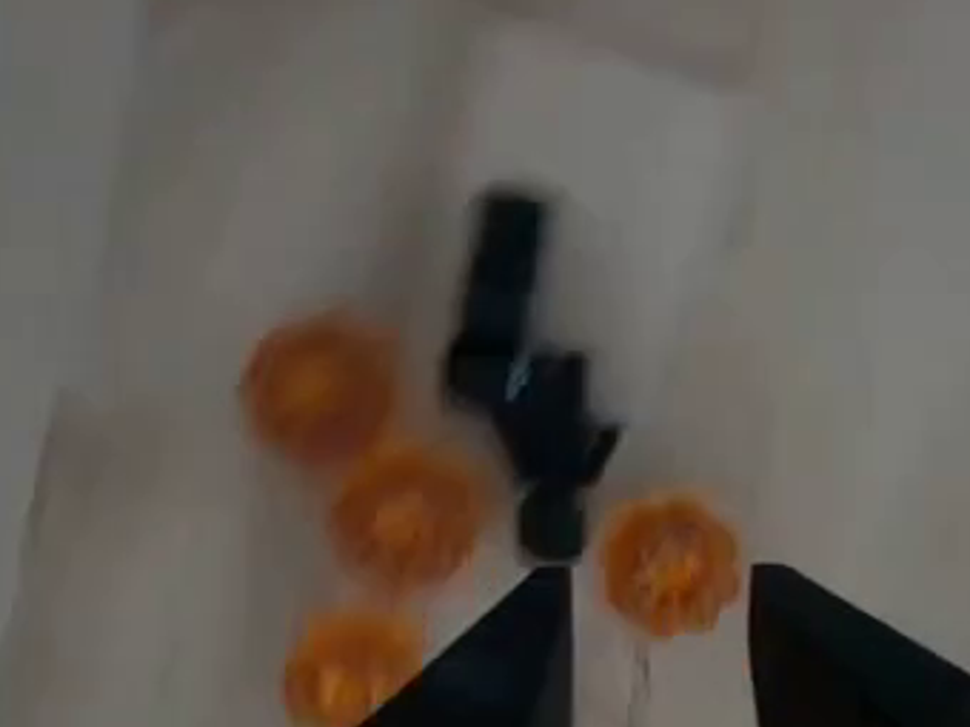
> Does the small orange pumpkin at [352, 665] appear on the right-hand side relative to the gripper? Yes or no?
No.
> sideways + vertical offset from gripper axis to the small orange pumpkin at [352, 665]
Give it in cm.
You'd move 4.6 centimetres to the left and 3.2 centimetres down.
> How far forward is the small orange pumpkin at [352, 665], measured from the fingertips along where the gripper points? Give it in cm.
That'd be 3.4 centimetres.
